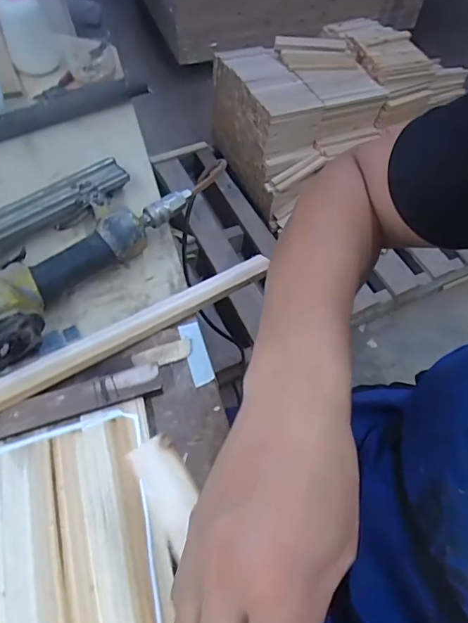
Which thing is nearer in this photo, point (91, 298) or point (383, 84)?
point (91, 298)

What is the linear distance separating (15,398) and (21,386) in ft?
0.036

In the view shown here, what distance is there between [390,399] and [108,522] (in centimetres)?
32.1

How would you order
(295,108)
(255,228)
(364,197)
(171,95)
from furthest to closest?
(171,95) > (255,228) > (295,108) > (364,197)

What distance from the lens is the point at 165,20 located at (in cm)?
166.8

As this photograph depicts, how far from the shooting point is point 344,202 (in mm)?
323

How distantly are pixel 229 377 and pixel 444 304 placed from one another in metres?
0.643

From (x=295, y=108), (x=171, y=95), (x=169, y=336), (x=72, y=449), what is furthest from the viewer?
(x=171, y=95)

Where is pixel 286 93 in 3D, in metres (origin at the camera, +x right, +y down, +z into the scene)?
(0.140, -0.586, 1.127)

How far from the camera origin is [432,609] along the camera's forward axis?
0.330 m

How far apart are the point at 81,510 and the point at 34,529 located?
34mm

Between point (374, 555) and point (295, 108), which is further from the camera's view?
point (295, 108)

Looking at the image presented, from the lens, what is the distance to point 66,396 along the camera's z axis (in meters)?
0.371

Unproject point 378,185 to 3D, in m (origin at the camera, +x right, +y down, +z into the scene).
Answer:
(0.107, -0.094, 0.313)

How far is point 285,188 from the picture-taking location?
1187mm

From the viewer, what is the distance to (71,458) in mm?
353

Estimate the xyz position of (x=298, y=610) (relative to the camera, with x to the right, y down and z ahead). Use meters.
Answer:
(0.028, 0.128, 0.189)

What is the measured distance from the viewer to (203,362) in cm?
40.4

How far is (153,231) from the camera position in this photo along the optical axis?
0.482 meters

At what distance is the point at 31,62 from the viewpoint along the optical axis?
61.6 cm

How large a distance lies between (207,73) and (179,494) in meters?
1.809

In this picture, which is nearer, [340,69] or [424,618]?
[424,618]

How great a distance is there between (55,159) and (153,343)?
307 mm
